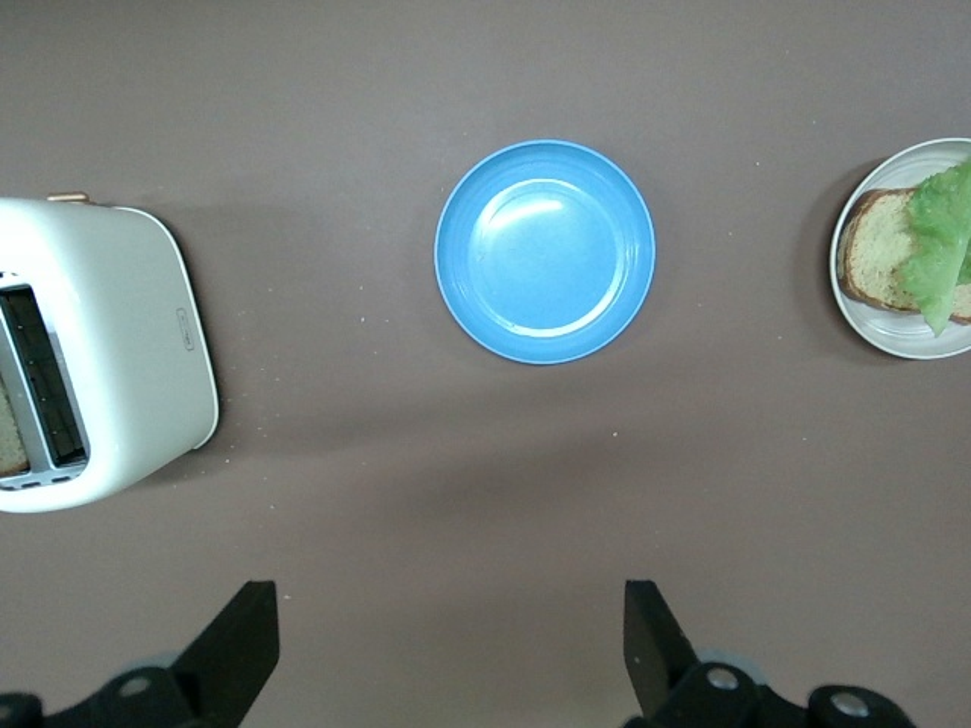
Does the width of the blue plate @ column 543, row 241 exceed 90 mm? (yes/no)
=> Yes.
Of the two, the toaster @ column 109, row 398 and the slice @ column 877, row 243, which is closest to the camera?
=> The toaster.
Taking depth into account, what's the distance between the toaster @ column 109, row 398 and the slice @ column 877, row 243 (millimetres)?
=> 651 mm.
